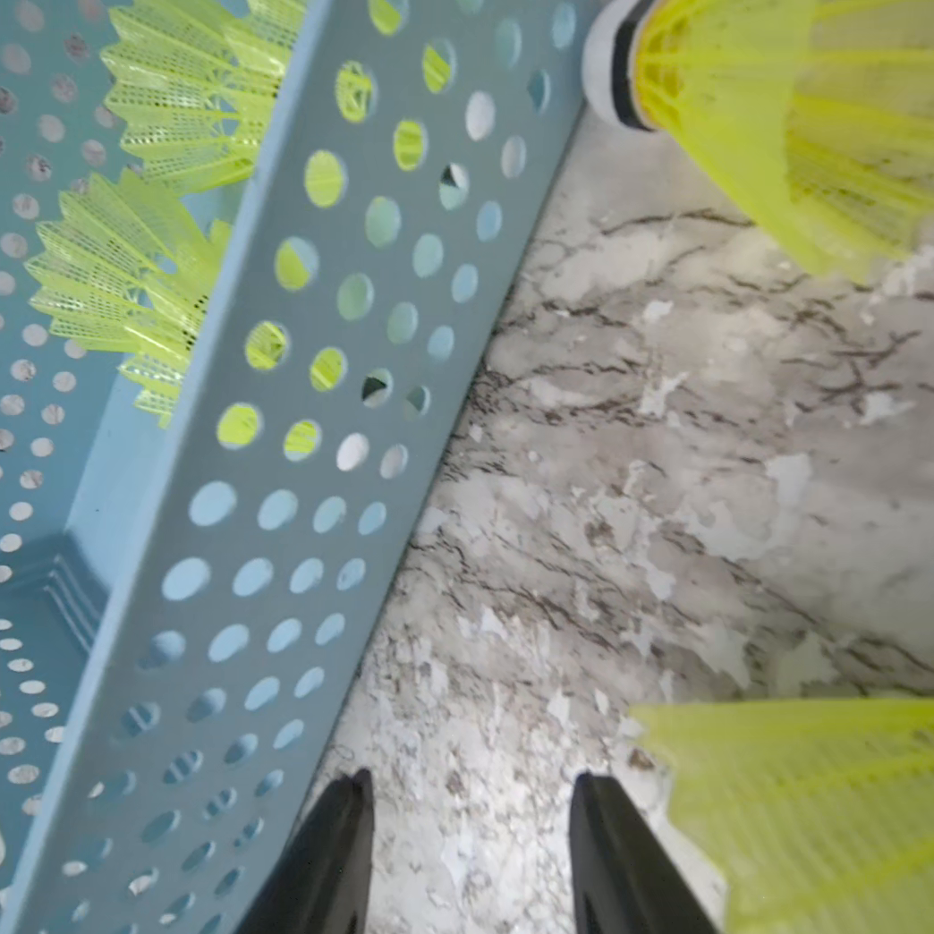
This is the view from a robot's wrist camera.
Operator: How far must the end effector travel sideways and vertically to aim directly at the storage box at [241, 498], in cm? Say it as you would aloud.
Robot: Left four centimetres / up three centimetres
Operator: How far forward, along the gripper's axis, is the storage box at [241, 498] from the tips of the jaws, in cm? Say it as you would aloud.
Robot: Four centimetres
